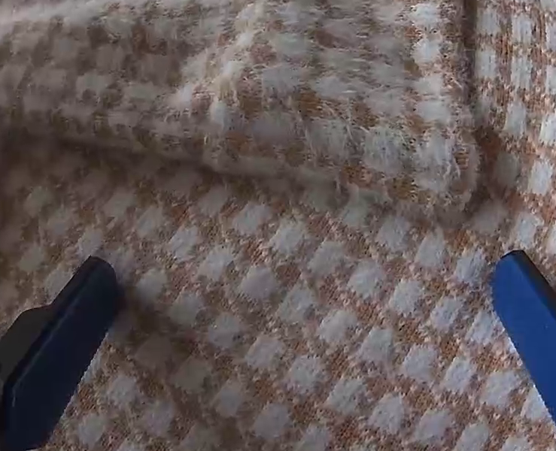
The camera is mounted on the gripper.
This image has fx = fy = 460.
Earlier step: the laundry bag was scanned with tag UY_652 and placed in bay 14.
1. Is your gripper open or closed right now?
It is open
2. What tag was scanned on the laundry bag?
UY_652
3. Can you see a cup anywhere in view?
No, there is no cup in view.
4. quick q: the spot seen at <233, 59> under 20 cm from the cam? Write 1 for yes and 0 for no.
1
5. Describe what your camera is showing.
A fuzzy brown-and-white checked fabric with a fold across the upper part fills the view, with the dark blue tips of a gripper at the left and right edges.
